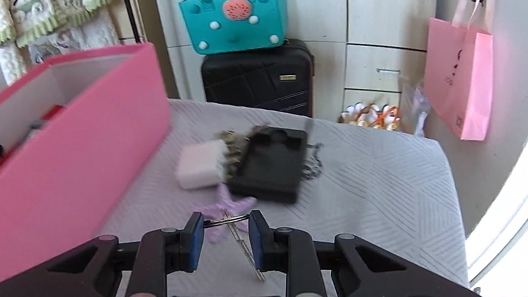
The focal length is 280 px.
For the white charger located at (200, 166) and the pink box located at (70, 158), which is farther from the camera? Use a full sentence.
Of the white charger located at (200, 166) and the pink box located at (70, 158), the more distant from the viewpoint is the white charger.

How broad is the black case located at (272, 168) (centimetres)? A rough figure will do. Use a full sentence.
The width of the black case located at (272, 168) is 6 cm.

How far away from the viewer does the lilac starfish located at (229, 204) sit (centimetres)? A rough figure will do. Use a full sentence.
The camera is separated from the lilac starfish located at (229, 204) by 24 cm.

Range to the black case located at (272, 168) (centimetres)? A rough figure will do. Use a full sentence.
The black case located at (272, 168) is at a depth of 26 cm.

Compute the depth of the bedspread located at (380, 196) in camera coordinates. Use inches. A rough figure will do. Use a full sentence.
The camera sees the bedspread located at (380, 196) at a depth of 9 in.

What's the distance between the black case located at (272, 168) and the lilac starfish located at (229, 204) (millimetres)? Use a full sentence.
The lilac starfish located at (229, 204) lies at a distance from the black case located at (272, 168) of about 55 mm.

